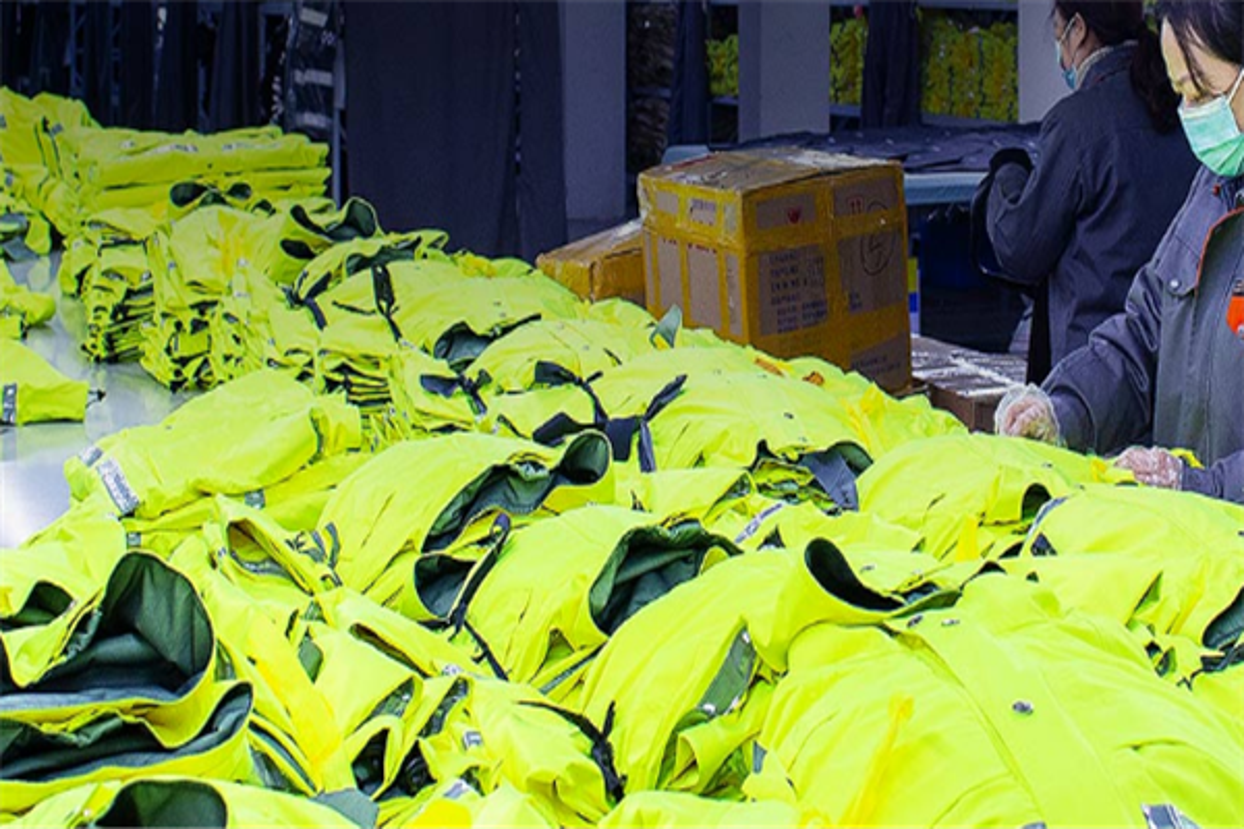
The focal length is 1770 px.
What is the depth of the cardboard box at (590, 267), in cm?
550.0
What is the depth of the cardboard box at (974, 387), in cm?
495.3
